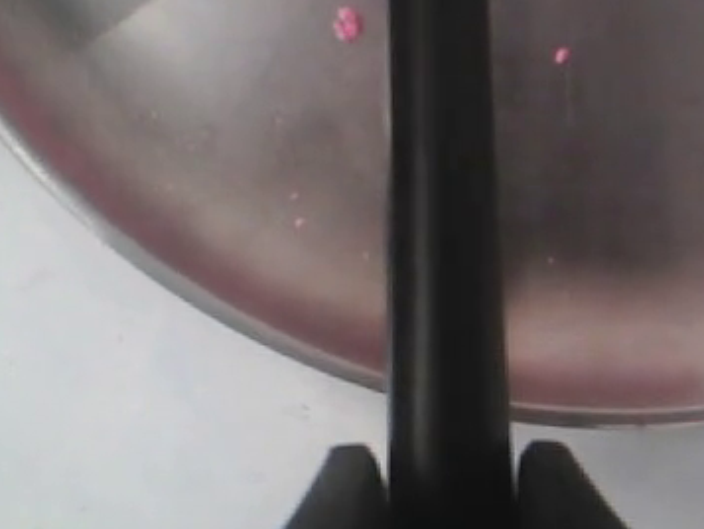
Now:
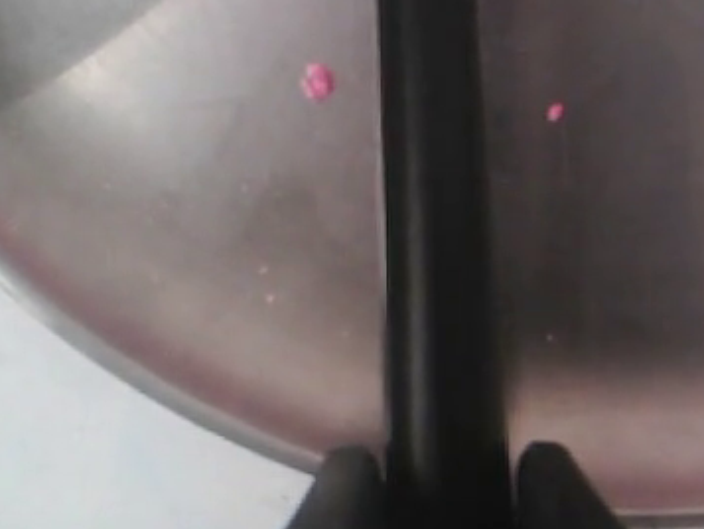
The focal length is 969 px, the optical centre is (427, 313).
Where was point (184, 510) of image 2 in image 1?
[211, 420]
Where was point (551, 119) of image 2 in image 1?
[557, 61]
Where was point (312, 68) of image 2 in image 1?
[344, 11]
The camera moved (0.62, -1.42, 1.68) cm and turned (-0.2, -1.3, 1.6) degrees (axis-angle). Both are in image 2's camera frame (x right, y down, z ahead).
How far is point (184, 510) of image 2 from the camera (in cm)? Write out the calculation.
Match in image 1: (211, 420)
Lens distortion: small
Without the rotation = (211, 420) rotated by (0.2, 1.3, -1.6) degrees = (237, 422)
Disparity in y = 422 - 510 = -88 px
Pixels from centre = 422 - 313 = 109 px
Depth = (focal length * move down - pixels from centre * move ahead) / disparity = (969 * (-1.42) - 109 * 1.68) / (-88) = (-1375.98 - 183.12) / (-88) = -1559.1 / (-88) = 17.7 cm
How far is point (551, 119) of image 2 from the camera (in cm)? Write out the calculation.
Match in image 1: (557, 61)
Lens distortion: small
Without the rotation = (557, 61) rotated by (0.2, 1.3, -1.6) degrees = (572, 53)
Disparity in y = 53 - 119 = -66 px
Pixels from centre = 53 - 313 = -260 px
Depth = (focal length * move down - pixels from centre * move ahead) / disparity = (969 * (-1.42) - (-260) * 1.68) / (-66) = (-1375.98 - (-436.8)) / (-66) = -939.18 / (-66) = 14.2 cm
